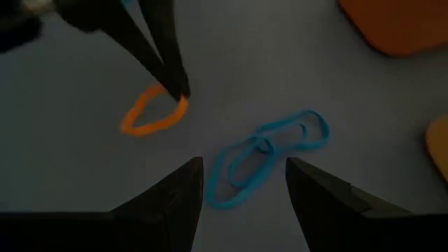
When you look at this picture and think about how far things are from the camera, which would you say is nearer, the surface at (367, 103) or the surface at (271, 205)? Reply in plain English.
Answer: Looks like the surface at (271, 205).
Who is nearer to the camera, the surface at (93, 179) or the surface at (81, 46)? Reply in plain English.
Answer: The surface at (93, 179).
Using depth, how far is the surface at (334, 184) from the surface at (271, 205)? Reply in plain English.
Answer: I'd say 0.117m.
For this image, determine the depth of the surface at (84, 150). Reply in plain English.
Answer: It's roughly 0.195m from the lens.
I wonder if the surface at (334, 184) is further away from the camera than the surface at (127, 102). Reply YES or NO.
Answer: NO.
